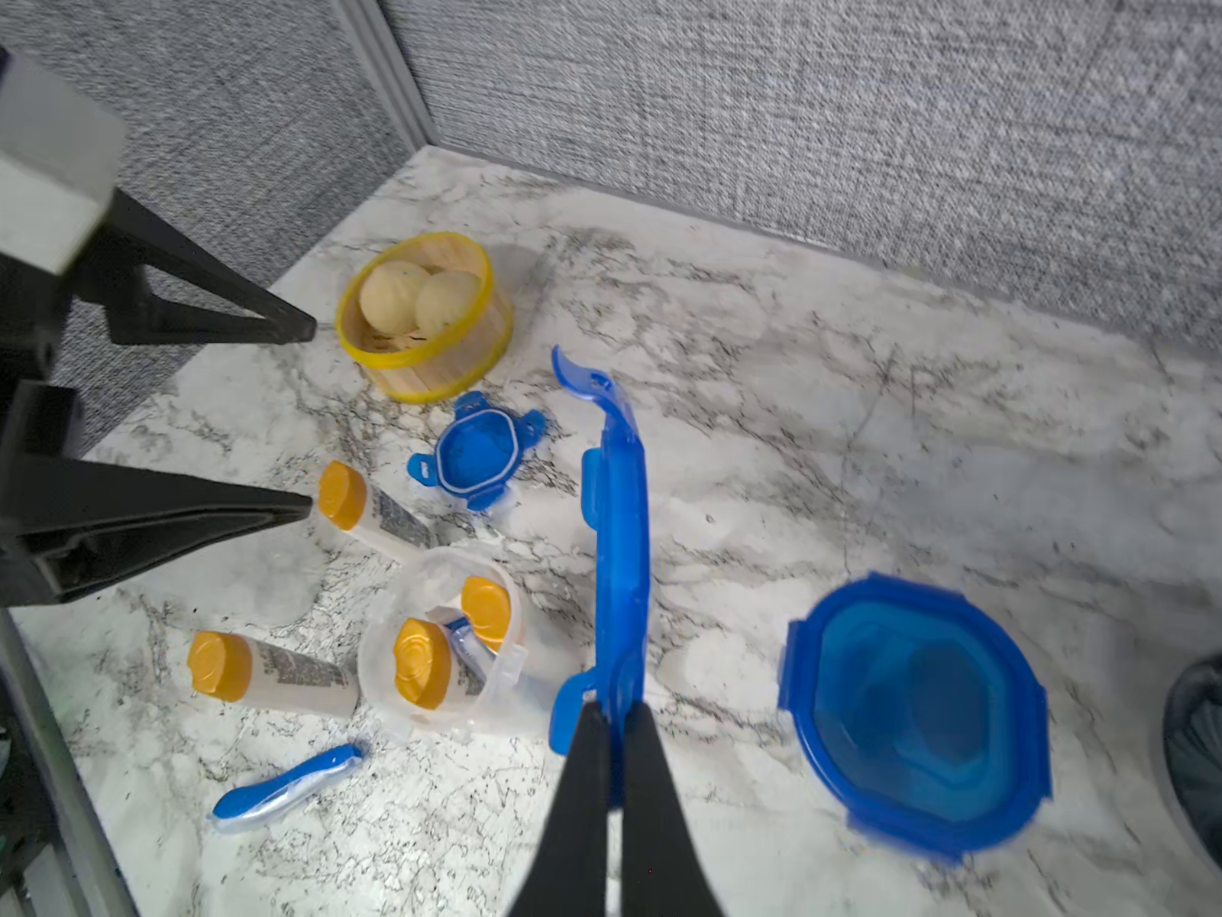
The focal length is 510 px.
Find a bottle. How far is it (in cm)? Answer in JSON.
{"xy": [250, 673], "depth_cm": 29.9}
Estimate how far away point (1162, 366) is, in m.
0.378
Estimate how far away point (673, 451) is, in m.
0.434
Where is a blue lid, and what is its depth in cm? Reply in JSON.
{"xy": [913, 695], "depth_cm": 20.0}
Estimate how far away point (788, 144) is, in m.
0.471
